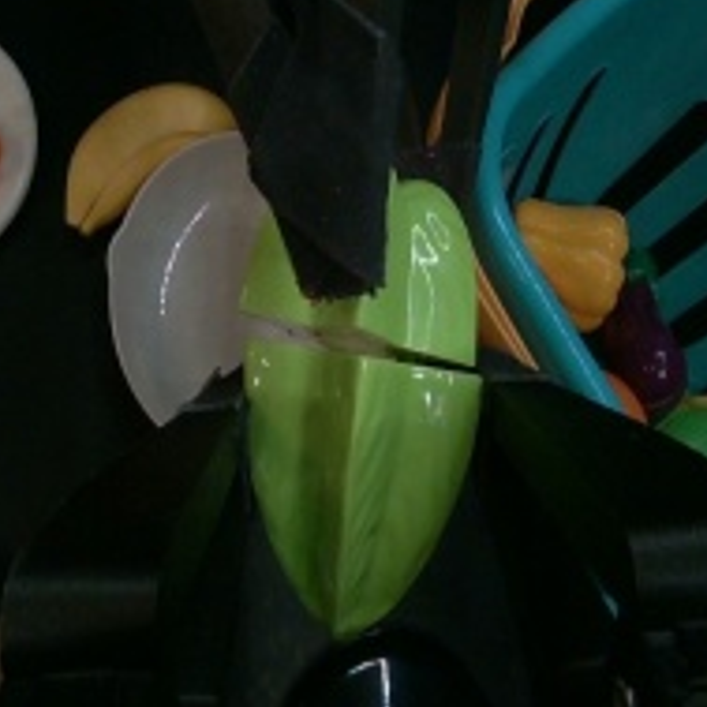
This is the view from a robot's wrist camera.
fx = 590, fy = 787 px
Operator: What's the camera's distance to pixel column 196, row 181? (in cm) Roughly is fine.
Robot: 26 cm
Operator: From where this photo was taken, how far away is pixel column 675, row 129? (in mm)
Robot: 230 mm
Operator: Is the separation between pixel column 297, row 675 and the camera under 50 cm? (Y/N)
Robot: Y
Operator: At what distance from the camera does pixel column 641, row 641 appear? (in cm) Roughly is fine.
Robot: 8 cm
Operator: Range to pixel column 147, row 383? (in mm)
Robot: 246 mm
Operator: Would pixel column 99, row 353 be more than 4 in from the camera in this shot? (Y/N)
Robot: Y
